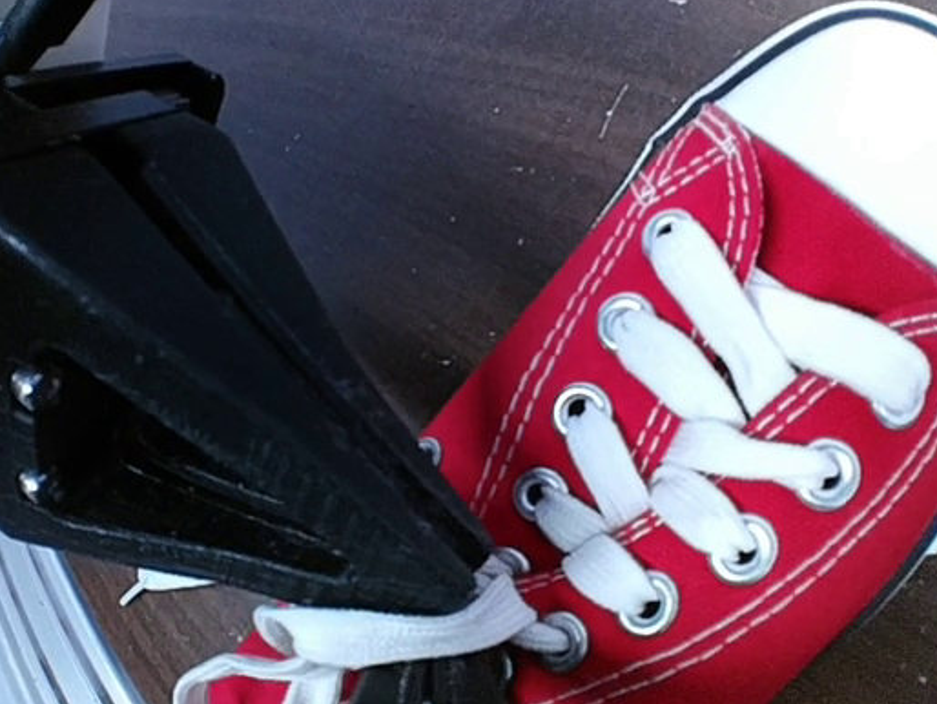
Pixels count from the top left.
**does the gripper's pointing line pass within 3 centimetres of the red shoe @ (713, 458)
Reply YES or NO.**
NO

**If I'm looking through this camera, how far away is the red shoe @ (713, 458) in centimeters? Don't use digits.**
eight centimetres

